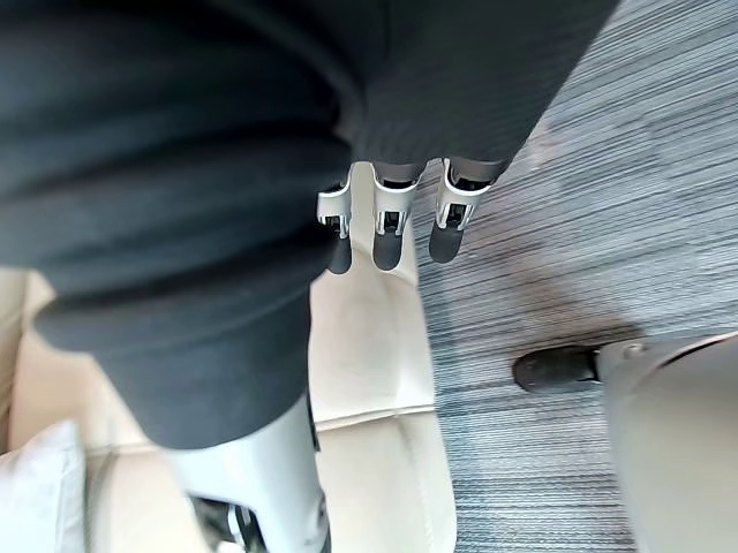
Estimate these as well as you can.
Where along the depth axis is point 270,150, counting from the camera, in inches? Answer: 1.8
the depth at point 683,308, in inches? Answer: 18.4
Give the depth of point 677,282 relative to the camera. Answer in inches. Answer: 18.7
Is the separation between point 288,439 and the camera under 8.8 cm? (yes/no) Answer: yes
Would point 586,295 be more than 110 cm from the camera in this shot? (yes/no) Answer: no
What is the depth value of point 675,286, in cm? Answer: 47.5
